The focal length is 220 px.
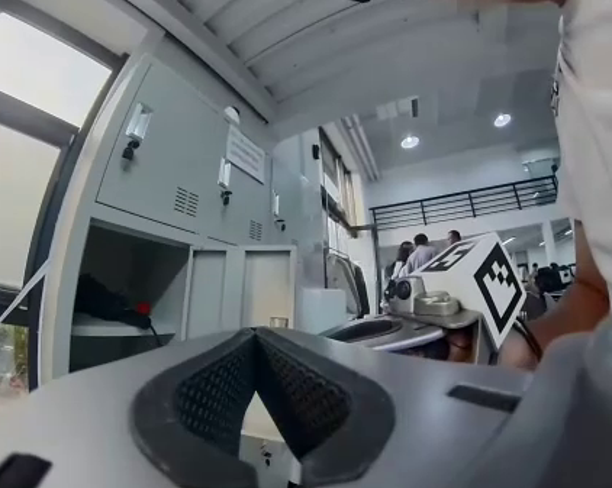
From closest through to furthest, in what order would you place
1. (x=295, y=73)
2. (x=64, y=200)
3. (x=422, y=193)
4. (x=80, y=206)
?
(x=80, y=206) < (x=64, y=200) < (x=295, y=73) < (x=422, y=193)

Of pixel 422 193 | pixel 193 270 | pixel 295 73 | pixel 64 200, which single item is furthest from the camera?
pixel 422 193

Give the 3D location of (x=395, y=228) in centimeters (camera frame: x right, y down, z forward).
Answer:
(274.5, -45.9, 679.0)

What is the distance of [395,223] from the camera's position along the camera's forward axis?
6.804 metres

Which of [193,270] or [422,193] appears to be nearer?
[193,270]

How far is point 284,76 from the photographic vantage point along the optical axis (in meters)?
1.551

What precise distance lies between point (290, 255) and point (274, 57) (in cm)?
172.8

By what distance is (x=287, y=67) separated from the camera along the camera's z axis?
4.824ft

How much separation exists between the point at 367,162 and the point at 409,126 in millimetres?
1652

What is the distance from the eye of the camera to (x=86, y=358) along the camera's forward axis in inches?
18.44

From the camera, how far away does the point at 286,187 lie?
100.4 centimetres

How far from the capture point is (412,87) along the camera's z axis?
4.569 ft

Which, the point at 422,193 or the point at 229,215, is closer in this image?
the point at 229,215

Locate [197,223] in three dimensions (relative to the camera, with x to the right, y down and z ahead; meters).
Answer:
(-0.280, -0.052, 0.523)

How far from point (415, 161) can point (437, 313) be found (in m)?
7.755

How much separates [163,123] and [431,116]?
6.308 meters

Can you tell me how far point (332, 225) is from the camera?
4311 millimetres

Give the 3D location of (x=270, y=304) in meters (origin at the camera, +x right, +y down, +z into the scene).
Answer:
(-0.073, 0.133, 0.467)

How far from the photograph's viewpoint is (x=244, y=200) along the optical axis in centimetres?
70.9

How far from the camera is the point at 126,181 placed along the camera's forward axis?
0.344 m

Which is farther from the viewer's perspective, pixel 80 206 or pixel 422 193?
pixel 422 193

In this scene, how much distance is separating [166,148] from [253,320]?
469 mm

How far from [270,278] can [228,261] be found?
107mm
